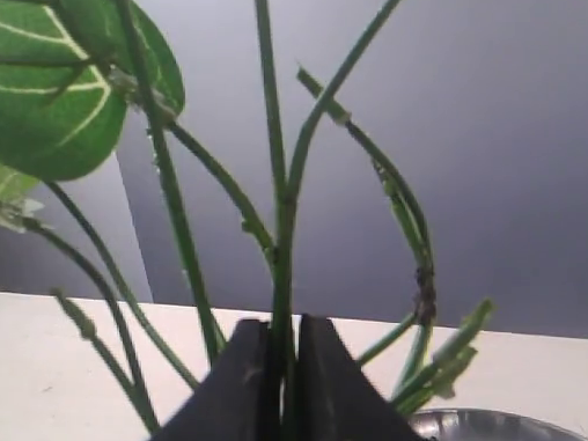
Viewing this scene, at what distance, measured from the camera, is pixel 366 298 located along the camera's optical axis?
3.183 ft

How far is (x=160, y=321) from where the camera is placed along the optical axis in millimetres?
748

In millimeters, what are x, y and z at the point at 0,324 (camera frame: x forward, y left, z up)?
(832, 424, -150)

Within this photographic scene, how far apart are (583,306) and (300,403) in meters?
0.866

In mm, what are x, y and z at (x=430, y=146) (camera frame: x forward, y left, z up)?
(843, -201, 110)

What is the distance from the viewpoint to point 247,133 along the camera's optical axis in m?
0.888

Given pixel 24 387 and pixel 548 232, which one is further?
pixel 548 232

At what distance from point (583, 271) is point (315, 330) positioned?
2.721 ft

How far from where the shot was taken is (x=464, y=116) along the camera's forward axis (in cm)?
81.3

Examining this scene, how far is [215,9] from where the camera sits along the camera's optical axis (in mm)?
833

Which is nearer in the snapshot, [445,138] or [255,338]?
[255,338]

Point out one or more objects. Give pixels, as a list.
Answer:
- red flower [286,200]

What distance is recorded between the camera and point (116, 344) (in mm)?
702

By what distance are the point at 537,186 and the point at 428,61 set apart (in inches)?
9.20

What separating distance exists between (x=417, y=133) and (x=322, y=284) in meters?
0.311

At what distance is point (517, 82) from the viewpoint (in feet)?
2.543

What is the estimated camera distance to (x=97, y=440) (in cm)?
52.2

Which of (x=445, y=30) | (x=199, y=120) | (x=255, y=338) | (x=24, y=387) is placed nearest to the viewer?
(x=255, y=338)
